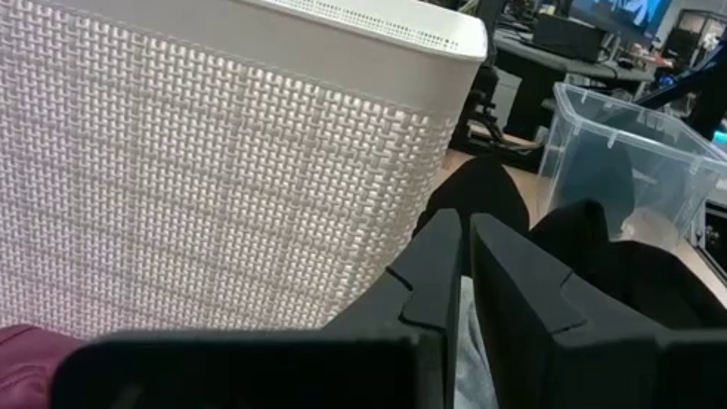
- Is the fingertip distance to the maroon cloth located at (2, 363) shorter than 0.3 metres?
[a] No
[b] Yes
- [b]
